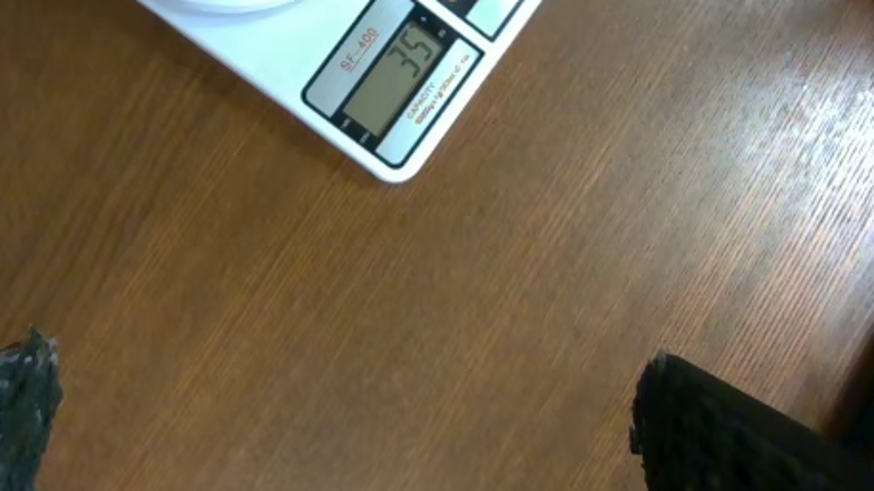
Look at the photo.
how far to strafe and how far to raise or lower to aim at the scale @ (362, 16) Answer: Right by 0.3 cm, then up by 0.9 cm
Is the scale @ (362, 16) beyond where the jaws end up after a 30 cm advance along their pointing direction? Answer: No
Which direction and how far sideways to align the fingertips with the display @ (400, 69)? Answer: Right by 2.0 cm
